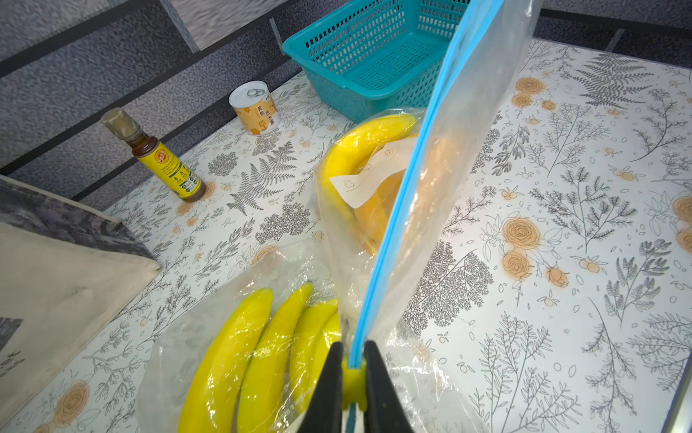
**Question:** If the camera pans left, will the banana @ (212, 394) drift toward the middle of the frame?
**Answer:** yes

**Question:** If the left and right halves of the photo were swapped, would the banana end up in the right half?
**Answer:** yes

